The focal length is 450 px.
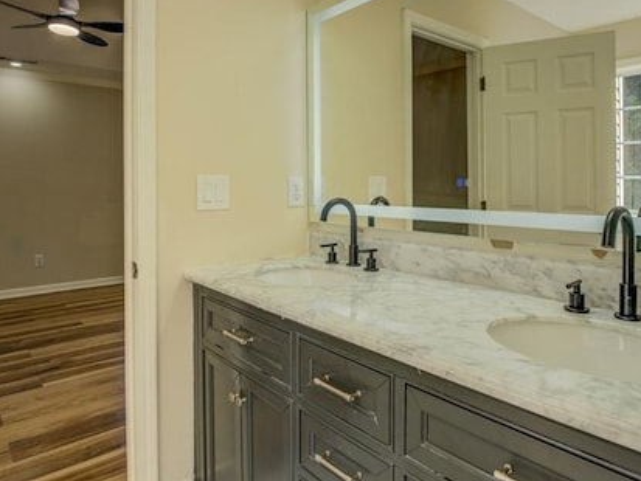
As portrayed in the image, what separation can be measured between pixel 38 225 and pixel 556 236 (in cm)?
549

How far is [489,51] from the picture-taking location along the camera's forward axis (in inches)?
54.9

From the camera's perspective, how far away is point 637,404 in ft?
2.08

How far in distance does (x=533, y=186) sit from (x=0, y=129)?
5.42 m

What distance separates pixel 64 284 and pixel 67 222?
76 centimetres

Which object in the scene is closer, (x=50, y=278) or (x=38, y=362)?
(x=38, y=362)

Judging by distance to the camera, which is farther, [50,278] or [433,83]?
[50,278]

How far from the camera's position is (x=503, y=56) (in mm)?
1366

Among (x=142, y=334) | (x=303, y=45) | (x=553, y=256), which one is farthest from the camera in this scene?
(x=303, y=45)

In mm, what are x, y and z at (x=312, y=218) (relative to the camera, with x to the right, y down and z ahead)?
(-39, -105, 1998)

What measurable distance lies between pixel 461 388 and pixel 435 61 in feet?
3.96

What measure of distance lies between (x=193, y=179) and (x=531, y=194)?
1123 millimetres

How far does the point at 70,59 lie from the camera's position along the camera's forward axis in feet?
14.4

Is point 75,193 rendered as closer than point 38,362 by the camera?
No

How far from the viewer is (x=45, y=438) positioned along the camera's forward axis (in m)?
2.17

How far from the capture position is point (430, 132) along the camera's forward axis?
1632 millimetres

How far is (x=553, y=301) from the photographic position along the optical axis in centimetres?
122

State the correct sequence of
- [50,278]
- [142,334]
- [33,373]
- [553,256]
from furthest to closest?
[50,278], [33,373], [142,334], [553,256]

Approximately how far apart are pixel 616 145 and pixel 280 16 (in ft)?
4.39

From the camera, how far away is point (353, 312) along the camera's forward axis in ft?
3.55

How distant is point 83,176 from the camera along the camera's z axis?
5332mm

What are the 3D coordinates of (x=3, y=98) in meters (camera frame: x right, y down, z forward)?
(-3.49, -1.57, 4.64)

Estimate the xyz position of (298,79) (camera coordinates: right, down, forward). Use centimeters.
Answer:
(-10, -70, 191)
